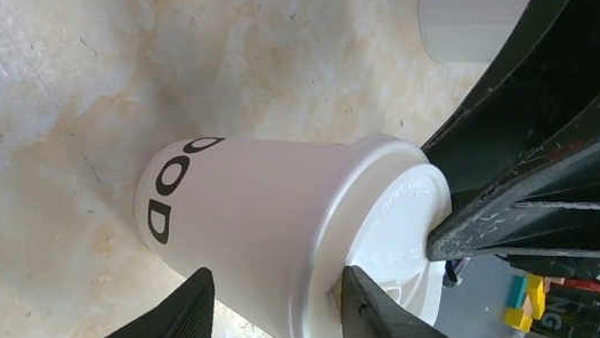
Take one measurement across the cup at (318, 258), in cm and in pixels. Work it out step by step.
True size: about 10.7 cm
Edge pixels: (164, 261), (425, 257)
Apparent size = sqrt((425 - 164)^2 + (261 - 257)^2) = 261 px
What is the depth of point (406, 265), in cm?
17.8
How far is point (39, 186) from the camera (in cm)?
19.0
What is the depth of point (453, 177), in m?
0.214
